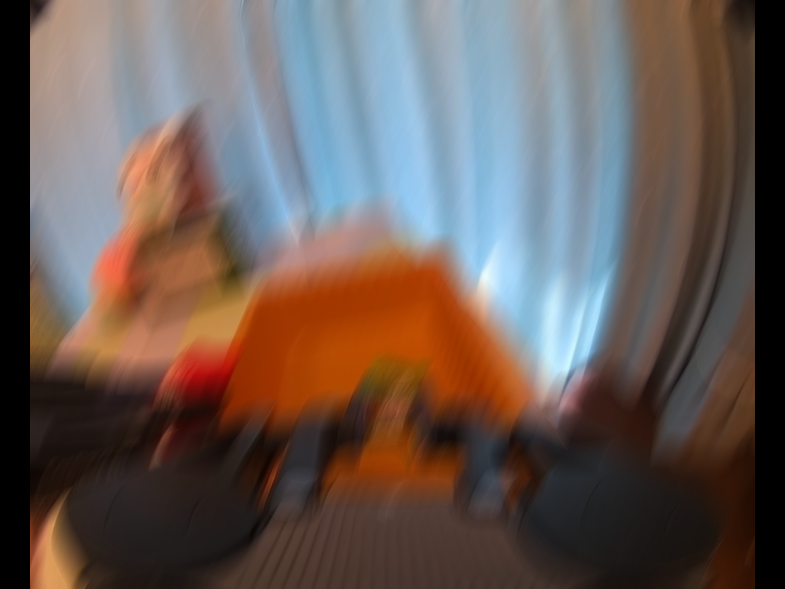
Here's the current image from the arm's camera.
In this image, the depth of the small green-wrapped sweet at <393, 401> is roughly 0.129 metres.
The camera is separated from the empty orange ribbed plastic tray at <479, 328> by 0.249 metres.
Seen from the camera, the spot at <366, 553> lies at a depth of 0.042 metres.
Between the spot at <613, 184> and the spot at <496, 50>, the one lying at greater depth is the spot at <613, 184>.
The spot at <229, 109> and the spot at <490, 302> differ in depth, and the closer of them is the spot at <229, 109>.
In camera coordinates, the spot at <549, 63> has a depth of 0.546 metres.
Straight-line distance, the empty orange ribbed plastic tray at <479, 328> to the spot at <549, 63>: 0.705 metres.
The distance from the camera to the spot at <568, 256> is 0.787 metres.
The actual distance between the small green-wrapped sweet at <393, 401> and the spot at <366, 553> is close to 0.086 metres.
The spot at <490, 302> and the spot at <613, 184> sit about 0.486 metres from each other.
